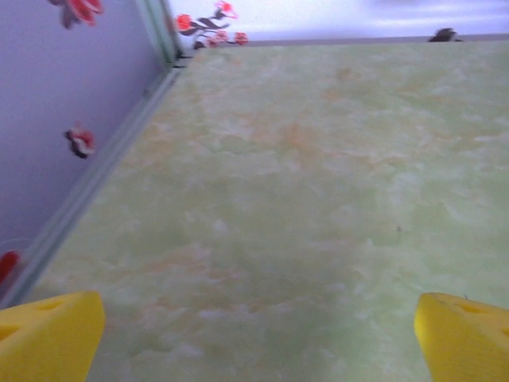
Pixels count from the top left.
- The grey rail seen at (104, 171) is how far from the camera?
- Approx. 0.337 metres.
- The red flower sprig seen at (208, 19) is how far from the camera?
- Approx. 0.472 metres.
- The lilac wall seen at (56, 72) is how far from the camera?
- Approx. 0.334 metres.
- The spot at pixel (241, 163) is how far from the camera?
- Approx. 0.300 metres.
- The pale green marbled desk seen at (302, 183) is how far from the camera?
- Approx. 0.272 metres.
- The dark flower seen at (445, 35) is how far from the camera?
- Approx. 0.409 metres.
